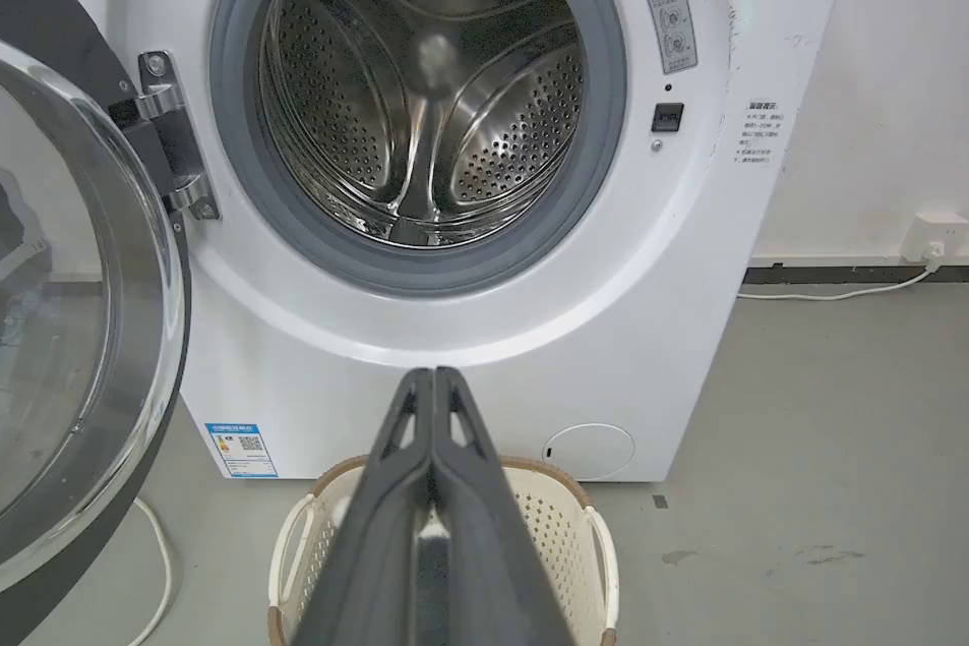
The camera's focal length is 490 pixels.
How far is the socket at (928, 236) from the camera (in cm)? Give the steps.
Real span ≈ 11.0 cm
Edge pixels: (904, 236), (965, 236)
Span in pixels = 965 − 904 = 61 px
Depth = focal length × real span ÷ span in pixels = 490 × 11.0 ÷ 61 = 88.4 cm
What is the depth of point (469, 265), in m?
0.49
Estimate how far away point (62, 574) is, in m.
0.34
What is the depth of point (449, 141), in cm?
69.9
